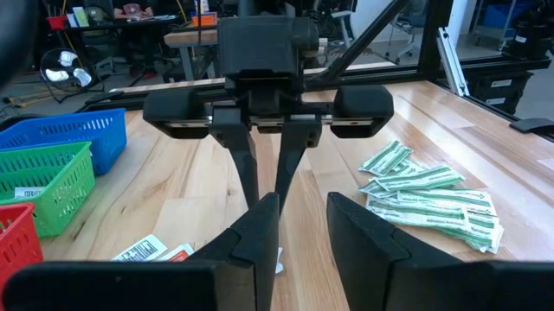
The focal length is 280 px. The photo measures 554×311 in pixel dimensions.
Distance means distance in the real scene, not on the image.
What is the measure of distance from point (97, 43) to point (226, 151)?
3931 millimetres

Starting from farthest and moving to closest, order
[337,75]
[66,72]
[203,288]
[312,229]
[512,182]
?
[66,72] > [337,75] > [512,182] > [312,229] > [203,288]

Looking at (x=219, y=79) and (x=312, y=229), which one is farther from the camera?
(x=219, y=79)

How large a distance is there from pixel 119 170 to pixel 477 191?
17.04 inches

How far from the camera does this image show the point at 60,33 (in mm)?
3339

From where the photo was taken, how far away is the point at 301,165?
1.175 ft

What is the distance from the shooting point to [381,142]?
390 mm

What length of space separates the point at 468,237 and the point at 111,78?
4217 millimetres

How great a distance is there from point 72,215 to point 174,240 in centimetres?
12.8

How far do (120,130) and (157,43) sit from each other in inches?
139.17

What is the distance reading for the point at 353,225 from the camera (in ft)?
0.256

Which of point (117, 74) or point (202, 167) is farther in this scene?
point (117, 74)

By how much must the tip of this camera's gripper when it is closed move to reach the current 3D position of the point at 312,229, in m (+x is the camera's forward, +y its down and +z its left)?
(0.153, 0.048, -0.022)

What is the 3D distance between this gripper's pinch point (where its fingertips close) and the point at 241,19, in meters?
0.125

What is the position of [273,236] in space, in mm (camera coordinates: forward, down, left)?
(84, 23, 1)

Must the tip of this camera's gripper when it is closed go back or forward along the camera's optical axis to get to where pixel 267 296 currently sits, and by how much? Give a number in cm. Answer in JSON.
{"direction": "back", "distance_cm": 3.3}

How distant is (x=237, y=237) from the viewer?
6.9cm

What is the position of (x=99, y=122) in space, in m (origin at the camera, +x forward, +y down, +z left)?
(0.427, -0.055, 0.275)

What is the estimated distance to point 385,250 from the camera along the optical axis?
0.206 feet

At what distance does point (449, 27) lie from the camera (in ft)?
1.855

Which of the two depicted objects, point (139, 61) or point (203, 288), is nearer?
point (203, 288)

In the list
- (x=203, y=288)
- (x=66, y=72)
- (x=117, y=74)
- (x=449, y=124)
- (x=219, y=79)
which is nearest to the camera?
(x=203, y=288)

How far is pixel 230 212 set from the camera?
0.291 metres

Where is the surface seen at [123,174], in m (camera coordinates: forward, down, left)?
(0.371, 0.021, 0.207)

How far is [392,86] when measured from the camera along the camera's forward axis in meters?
0.589

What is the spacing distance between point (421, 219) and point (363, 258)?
21.5cm

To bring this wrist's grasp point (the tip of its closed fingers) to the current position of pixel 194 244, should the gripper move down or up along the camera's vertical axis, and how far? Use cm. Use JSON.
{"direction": "down", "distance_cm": 6.1}
